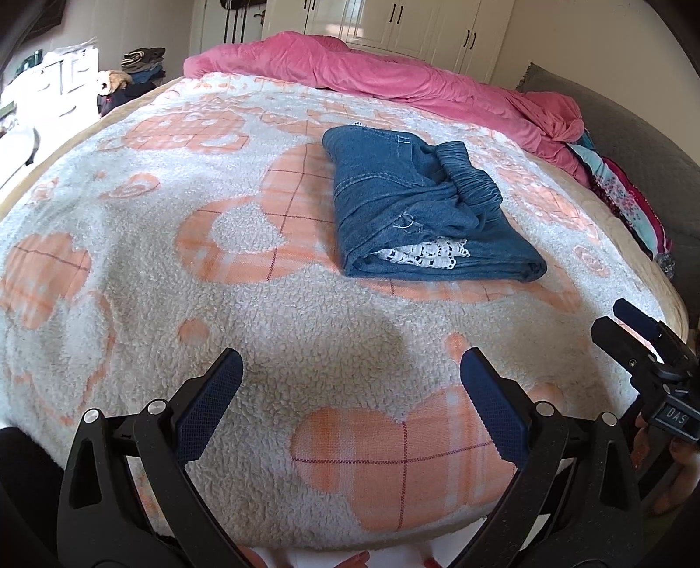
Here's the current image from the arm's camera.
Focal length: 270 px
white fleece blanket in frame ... True
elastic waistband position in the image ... <463, 170>
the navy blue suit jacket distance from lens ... Not found
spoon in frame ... False
